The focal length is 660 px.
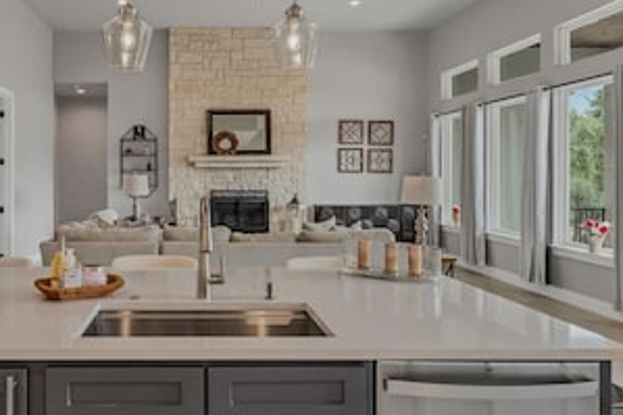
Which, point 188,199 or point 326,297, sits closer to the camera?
point 326,297

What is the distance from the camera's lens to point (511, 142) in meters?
8.09

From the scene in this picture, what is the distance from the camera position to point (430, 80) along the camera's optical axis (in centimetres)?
985

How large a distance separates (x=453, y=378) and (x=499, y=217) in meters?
6.99

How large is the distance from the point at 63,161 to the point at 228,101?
330cm

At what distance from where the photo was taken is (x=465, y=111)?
8.68 metres

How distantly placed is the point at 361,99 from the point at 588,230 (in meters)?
4.07

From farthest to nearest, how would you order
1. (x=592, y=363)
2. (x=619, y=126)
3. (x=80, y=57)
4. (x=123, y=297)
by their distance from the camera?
(x=80, y=57), (x=619, y=126), (x=123, y=297), (x=592, y=363)

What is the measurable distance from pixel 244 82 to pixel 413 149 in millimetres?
2666

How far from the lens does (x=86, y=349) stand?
155 centimetres

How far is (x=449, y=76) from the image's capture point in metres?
9.42

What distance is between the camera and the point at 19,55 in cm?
714

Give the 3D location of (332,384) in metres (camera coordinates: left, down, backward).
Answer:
(-0.04, 0.44, -1.68)

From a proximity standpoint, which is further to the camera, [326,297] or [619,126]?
[619,126]

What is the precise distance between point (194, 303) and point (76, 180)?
9.06 meters

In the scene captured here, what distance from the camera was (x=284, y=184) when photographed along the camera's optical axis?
9.40 metres

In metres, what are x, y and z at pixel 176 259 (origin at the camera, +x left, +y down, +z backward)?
(0.67, 0.25, -3.16)

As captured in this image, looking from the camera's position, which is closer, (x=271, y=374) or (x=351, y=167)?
(x=271, y=374)

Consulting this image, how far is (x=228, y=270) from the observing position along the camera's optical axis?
280cm

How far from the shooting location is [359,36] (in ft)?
32.1

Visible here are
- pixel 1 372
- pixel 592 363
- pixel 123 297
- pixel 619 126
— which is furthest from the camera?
pixel 619 126

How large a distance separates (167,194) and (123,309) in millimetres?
7209

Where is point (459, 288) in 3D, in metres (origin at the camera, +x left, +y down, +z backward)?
(-0.54, 0.30, -2.64)
